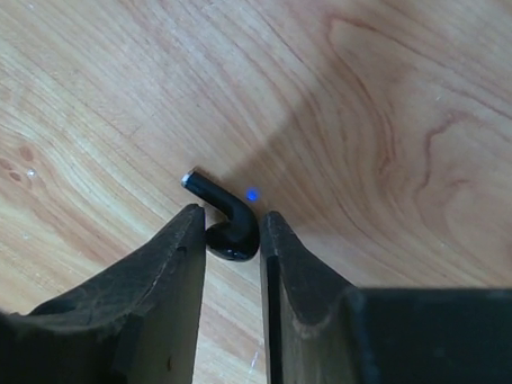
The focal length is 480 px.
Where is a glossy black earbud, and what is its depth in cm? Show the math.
Position in the image: (233, 233)
Edge pixels: (211, 180), (244, 261)
Apparent size = √((244 - 211)² + (261 - 180)²) = 87 px
True size ≈ 2.8 cm
Distance = focal length × true size / apparent size = 480 × 2.8 / 87 = 15.4 cm
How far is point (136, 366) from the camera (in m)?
0.07
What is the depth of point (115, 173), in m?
0.16
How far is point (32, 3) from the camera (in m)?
0.14
